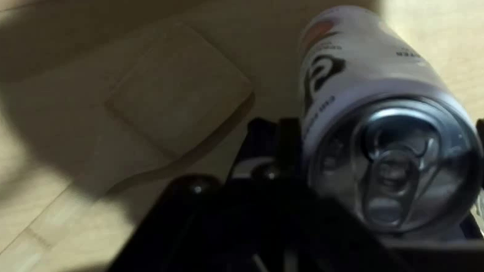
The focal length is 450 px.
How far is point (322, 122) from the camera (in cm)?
13.9
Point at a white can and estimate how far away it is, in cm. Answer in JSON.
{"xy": [361, 60], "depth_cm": 15.9}
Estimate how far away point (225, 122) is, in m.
0.285
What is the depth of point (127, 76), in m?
0.272
